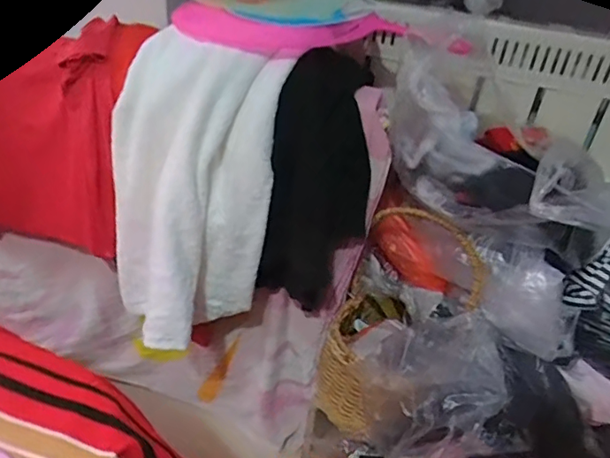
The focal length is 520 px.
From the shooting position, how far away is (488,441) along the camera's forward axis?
2.117 feet

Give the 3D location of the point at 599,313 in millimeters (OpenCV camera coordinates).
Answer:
(384, 110, 682)

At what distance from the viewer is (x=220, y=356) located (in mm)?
927

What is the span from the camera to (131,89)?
0.647 metres

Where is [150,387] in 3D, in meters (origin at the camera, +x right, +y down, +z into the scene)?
(-0.308, 0.317, 1.044)

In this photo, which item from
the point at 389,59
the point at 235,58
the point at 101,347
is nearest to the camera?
the point at 235,58

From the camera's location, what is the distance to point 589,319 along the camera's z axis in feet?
2.257

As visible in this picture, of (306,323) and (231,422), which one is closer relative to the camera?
(306,323)

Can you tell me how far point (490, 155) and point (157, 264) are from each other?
419 millimetres

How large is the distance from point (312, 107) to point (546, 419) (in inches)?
19.68

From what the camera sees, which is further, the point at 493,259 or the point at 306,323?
the point at 306,323

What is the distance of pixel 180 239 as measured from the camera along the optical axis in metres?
0.652

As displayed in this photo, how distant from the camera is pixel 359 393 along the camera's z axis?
2.328 ft

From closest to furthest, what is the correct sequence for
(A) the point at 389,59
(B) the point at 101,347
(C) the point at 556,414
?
(C) the point at 556,414 < (A) the point at 389,59 < (B) the point at 101,347

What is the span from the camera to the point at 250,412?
3.181ft

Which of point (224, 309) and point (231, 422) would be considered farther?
point (231, 422)

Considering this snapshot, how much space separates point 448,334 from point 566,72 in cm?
37.3

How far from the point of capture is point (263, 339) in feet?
2.906

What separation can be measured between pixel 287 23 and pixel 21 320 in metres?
0.774

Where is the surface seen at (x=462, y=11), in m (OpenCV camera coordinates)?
(0.217, -0.298, 0.718)

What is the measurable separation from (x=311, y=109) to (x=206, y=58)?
0.146 meters

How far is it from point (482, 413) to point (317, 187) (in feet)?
1.171

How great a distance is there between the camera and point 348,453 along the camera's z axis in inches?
28.05
